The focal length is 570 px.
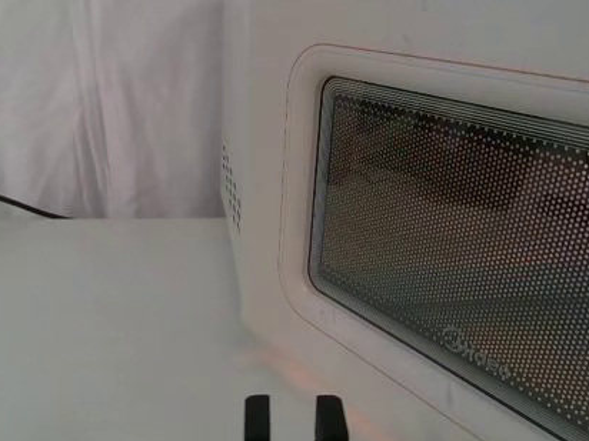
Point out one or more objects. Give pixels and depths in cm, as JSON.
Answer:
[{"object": "microwave door", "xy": [485, 346], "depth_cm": 25.2}]

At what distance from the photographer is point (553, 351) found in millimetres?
228

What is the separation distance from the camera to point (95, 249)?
0.528 m

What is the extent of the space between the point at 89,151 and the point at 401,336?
473mm

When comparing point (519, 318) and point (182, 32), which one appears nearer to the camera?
point (519, 318)

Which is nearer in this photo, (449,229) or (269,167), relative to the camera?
(449,229)

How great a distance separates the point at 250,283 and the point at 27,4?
0.416 meters

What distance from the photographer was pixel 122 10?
1.941ft

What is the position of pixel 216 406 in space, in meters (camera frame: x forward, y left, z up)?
(0.338, 0.047, -0.111)

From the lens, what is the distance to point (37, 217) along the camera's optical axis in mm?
627

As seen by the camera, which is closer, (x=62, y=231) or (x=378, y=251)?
(x=378, y=251)

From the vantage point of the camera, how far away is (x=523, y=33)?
0.205 m

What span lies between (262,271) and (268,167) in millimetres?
71

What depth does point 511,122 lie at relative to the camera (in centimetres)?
21.9

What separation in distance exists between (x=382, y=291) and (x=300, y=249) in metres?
0.062

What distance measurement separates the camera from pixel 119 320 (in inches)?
16.41

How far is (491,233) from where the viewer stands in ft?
0.786

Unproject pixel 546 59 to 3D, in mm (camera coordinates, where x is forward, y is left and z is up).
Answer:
(201, -87, 56)
